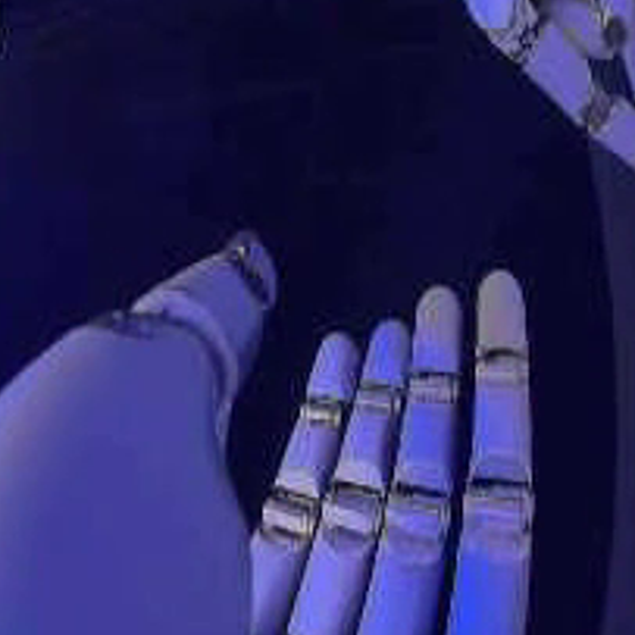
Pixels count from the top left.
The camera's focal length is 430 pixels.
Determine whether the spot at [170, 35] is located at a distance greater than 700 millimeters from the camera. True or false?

true

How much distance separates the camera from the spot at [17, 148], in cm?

103.2 centimeters

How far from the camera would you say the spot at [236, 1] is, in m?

1.060 meters

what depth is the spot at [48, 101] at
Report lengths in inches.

42.4 inches

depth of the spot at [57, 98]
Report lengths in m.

1.071 meters

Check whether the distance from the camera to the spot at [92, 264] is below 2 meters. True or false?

true

